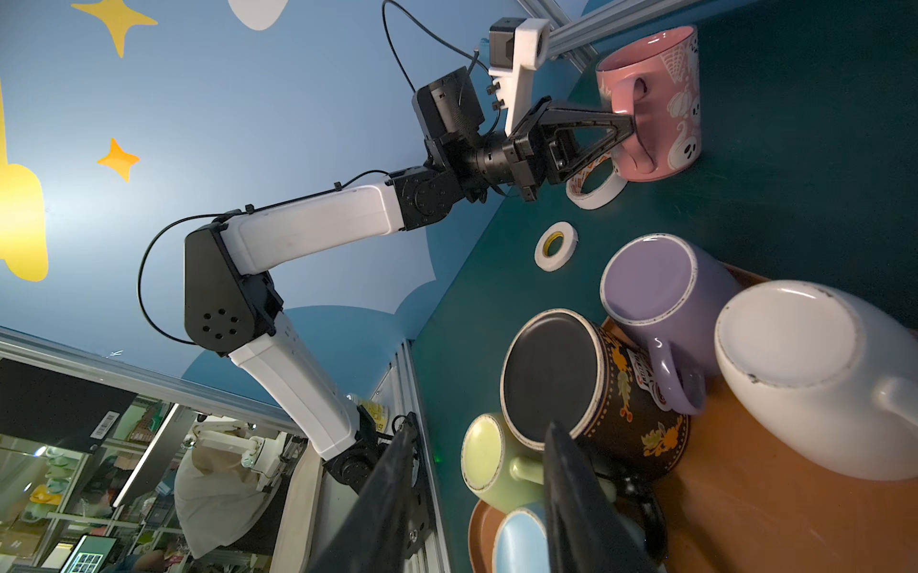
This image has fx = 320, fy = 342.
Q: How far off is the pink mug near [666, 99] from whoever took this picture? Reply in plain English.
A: It's 11.6 inches away.
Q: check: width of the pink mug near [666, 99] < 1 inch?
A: No
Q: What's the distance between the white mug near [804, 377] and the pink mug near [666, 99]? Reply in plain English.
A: Estimated: 9.6 inches.
